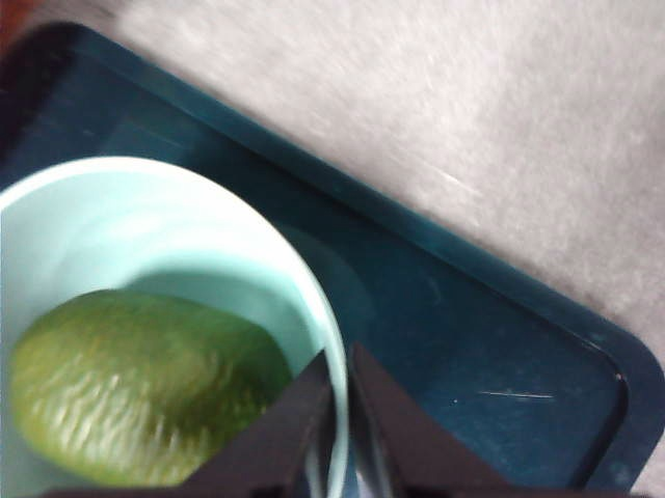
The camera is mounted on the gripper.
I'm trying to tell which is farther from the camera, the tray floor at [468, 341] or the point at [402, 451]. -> the tray floor at [468, 341]
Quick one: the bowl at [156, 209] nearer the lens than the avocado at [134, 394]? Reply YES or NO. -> NO
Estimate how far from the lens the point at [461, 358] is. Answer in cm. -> 16.0cm
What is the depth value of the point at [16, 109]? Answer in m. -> 0.186m
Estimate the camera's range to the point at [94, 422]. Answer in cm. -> 11.5cm
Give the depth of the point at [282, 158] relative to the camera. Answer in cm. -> 17.2cm
